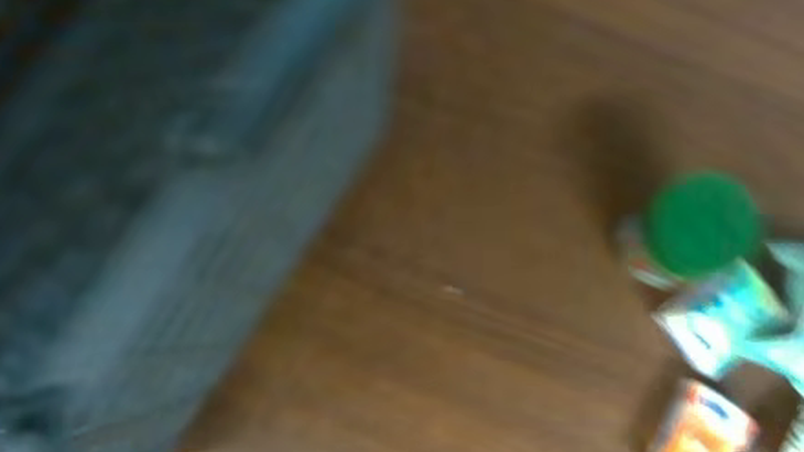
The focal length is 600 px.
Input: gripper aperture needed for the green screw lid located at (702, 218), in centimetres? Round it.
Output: 7
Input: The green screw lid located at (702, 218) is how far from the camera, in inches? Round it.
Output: 15
